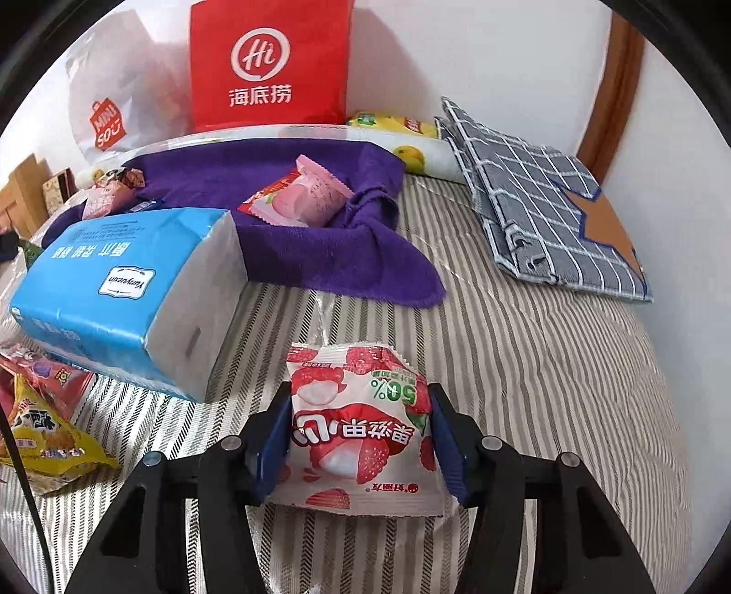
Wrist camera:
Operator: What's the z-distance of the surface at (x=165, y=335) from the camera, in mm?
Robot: Approximately 83 millimetres.
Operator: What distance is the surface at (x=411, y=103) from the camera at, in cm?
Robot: That's 36.2 centimetres.
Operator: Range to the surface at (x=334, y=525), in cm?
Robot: It's 8.8 centimetres away.
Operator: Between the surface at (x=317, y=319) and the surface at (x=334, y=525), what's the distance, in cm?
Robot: They're about 10.6 centimetres apart.
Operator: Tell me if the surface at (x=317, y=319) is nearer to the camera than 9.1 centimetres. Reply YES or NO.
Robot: NO
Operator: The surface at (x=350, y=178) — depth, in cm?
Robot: Around 26.3 centimetres.
